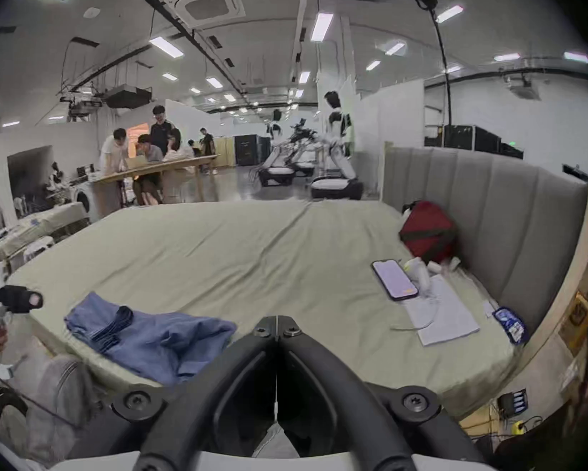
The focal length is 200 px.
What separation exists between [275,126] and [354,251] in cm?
365.4

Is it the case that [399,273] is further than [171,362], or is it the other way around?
[399,273]

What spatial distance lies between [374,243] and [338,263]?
7.70 inches

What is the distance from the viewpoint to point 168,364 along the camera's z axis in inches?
9.87

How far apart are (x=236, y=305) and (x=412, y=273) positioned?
45.8cm

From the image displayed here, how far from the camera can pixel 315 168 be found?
4.891 metres

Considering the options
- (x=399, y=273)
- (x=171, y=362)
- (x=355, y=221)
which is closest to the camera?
(x=171, y=362)

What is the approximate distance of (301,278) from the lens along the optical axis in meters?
0.518

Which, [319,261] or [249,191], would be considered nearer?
[319,261]

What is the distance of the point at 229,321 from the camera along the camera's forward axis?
368 mm

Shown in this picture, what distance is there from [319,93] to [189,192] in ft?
16.141

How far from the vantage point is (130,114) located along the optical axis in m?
4.867

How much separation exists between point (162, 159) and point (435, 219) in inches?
130.74

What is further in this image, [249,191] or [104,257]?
[249,191]

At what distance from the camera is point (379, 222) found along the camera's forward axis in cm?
86.7

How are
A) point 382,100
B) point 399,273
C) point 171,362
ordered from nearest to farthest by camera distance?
1. point 171,362
2. point 399,273
3. point 382,100

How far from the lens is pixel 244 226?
0.849 meters

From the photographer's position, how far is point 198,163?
6.297 ft

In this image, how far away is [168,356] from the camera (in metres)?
0.261

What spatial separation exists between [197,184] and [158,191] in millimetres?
1061

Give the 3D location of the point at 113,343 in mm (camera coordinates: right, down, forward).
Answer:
(-349, 217, 252)

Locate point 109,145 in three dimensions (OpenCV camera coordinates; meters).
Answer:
(-2.688, -1.345, 1.937)

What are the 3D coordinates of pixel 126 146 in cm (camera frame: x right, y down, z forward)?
(-250.9, -136.8, 216.4)
